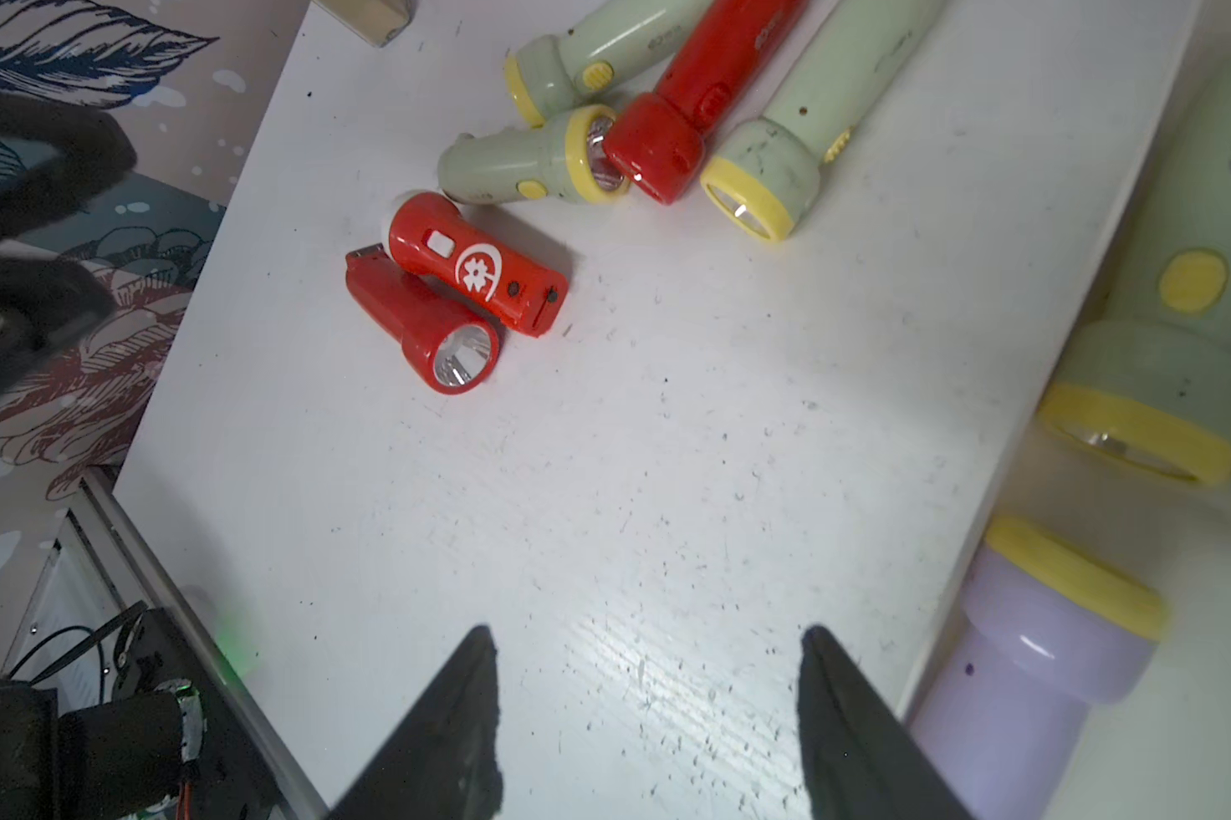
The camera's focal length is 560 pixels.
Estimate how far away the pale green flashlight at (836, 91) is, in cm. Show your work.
True span ≈ 3.5 cm
Edges: (795, 62), (866, 113)
Apparent span = sqrt((866 - 795)^2 + (113 - 62)^2) = 87 px
Distance = focal length * true span / apparent span = 560 * 3.5 / 87 = 22.5 cm
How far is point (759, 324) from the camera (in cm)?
25.9
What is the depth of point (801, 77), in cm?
23.5
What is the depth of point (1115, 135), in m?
0.209
